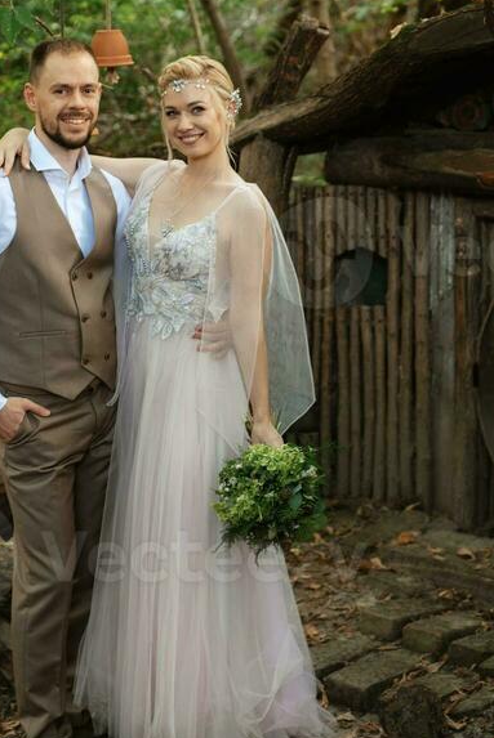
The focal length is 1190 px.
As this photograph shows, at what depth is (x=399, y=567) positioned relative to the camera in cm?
635

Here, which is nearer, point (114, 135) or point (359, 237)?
point (359, 237)

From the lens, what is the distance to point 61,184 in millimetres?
4355

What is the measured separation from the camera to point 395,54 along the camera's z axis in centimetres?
574

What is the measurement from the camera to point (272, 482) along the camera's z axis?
4.32 meters

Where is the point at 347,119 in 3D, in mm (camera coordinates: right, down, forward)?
(544, -1348, 6345)

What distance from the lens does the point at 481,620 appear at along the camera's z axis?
5732 mm

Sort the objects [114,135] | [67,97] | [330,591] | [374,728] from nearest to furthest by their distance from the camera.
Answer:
[67,97]
[374,728]
[330,591]
[114,135]

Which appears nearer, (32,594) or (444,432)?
(32,594)

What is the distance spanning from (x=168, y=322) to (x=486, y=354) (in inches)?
97.8

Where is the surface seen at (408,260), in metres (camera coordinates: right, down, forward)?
(0.91, -0.62, 6.76)

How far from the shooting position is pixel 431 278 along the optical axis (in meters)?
6.69

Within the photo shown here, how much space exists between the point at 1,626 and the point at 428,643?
1967 millimetres

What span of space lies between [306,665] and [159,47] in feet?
20.1

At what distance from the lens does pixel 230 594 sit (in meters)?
4.61

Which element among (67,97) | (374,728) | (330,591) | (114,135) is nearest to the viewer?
(67,97)

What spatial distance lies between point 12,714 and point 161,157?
316 centimetres

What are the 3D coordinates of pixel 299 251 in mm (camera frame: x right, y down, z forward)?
(319, -708, 7150)

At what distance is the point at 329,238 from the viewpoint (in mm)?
7018

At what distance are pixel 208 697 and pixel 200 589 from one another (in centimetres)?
41

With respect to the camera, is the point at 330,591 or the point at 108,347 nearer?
the point at 108,347

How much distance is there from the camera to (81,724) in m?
4.83

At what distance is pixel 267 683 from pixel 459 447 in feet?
7.74
